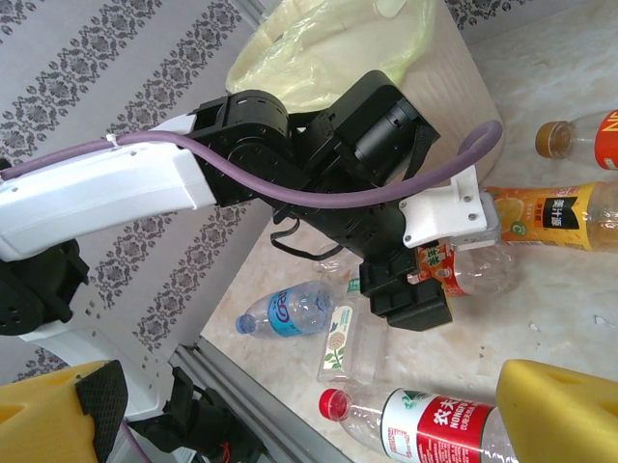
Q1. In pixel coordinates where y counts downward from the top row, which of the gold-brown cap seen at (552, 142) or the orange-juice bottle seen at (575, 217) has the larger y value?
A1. the orange-juice bottle

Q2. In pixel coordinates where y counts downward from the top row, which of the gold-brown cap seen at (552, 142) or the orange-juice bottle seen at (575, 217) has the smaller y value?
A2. the gold-brown cap

